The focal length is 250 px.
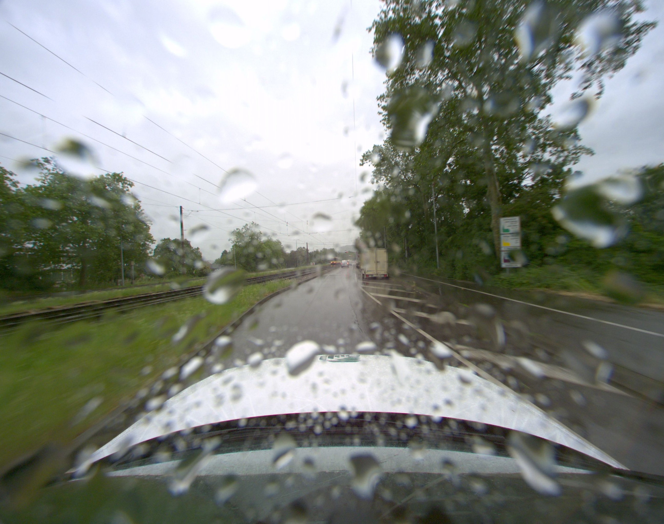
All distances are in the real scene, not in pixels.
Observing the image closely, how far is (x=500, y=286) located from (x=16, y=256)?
37779mm

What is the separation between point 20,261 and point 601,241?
1660 inches

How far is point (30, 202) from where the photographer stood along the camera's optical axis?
19102 millimetres

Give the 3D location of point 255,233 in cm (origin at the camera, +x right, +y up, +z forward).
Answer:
(-2297, 739, 7003)

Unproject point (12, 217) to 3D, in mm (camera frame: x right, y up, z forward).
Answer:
(-26083, 3448, 19986)

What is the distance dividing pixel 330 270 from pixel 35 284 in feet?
104

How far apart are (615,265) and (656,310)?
5.20 meters

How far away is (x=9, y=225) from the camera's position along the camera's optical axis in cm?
1845

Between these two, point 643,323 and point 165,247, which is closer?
point 643,323

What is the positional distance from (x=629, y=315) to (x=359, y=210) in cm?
5671

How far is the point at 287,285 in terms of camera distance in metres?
14.7

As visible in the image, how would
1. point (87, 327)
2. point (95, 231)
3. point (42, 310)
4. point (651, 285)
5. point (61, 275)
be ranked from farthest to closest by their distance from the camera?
1. point (61, 275)
2. point (95, 231)
3. point (42, 310)
4. point (651, 285)
5. point (87, 327)

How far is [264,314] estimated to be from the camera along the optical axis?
7164 mm

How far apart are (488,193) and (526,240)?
3370 millimetres

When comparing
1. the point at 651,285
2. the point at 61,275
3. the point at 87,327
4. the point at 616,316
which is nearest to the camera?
the point at 87,327

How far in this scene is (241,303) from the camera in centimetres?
788

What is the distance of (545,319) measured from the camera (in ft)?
34.2

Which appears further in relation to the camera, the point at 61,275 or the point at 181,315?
the point at 61,275

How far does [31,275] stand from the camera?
23.2 meters

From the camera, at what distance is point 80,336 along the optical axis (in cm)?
401

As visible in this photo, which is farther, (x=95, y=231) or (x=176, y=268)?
(x=176, y=268)

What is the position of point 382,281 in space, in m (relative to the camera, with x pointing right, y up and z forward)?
(3.78, -1.71, 20.56)

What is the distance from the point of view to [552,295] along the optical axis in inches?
407
